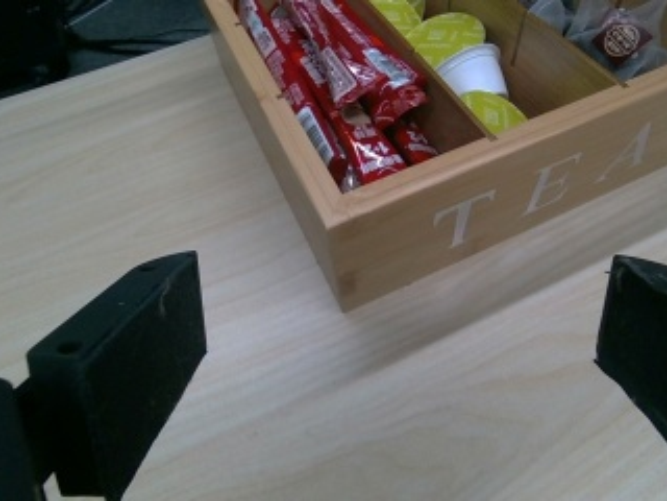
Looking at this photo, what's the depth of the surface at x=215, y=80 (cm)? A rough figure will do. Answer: Around 35 cm.
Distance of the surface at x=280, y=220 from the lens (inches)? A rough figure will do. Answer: Its depth is about 10 in.
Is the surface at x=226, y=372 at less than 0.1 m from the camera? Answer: no
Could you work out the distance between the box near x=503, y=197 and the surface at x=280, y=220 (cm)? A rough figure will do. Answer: Roughly 13 cm.
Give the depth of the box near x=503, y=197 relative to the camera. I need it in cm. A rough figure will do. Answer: 20 cm from the camera.
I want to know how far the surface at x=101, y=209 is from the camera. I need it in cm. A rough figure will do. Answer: Estimated at 29 cm.
